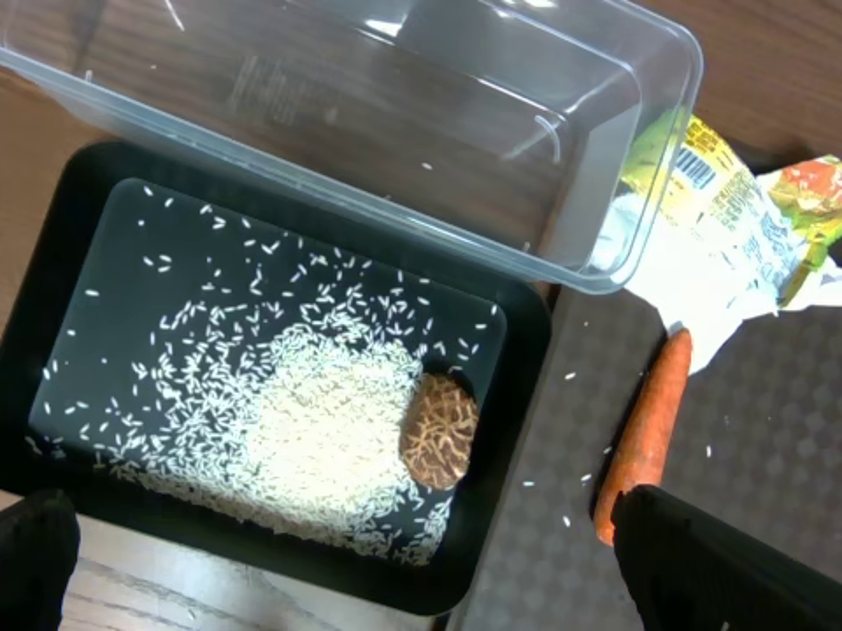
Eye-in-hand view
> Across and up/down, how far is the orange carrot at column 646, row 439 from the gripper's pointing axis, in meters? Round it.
right 0.17 m and down 0.14 m
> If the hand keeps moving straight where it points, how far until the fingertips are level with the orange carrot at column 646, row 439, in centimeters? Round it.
20 cm
